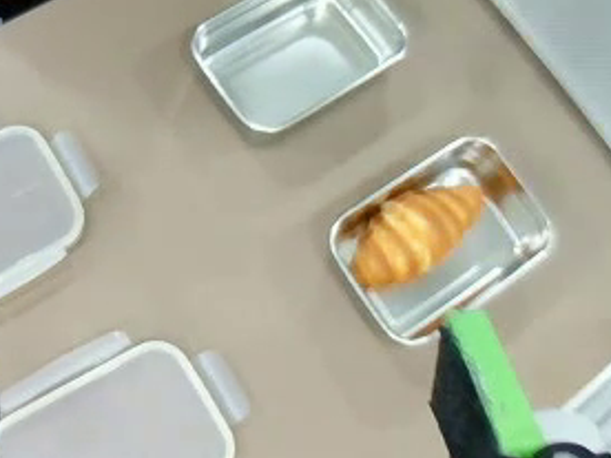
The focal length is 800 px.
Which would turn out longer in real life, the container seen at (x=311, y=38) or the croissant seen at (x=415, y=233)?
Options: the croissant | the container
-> the container
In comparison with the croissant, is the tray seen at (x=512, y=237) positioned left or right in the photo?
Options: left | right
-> right
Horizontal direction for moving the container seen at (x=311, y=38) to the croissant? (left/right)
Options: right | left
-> right
